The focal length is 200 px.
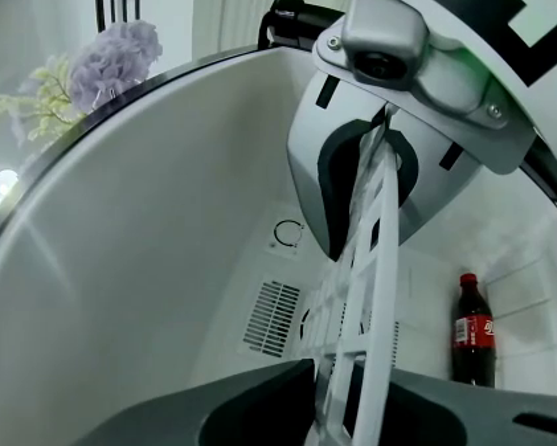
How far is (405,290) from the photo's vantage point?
9.38 inches

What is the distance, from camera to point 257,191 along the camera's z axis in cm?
25.4

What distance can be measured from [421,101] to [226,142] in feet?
0.43

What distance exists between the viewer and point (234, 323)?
0.21 metres

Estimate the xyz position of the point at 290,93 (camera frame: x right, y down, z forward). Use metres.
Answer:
(0.007, -0.137, 0.202)

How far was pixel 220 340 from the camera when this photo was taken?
0.657ft

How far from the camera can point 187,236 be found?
0.14 meters

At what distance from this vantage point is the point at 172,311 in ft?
0.46

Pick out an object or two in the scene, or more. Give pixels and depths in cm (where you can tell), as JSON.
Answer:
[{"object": "cola bottle", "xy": [474, 331], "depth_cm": 15.3}, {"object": "shelf", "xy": [359, 367]}]

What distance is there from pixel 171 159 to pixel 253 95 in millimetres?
95

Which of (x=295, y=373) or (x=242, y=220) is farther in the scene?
(x=242, y=220)

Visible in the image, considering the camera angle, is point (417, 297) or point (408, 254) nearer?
point (417, 297)

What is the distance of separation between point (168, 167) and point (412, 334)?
0.31 metres

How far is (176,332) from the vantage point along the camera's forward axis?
5.79 inches

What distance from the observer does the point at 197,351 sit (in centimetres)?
18.7

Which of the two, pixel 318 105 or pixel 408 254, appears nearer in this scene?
pixel 318 105

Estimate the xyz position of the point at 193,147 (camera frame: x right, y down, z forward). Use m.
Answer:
(-0.052, -0.046, 0.123)

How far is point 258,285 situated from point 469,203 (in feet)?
0.98
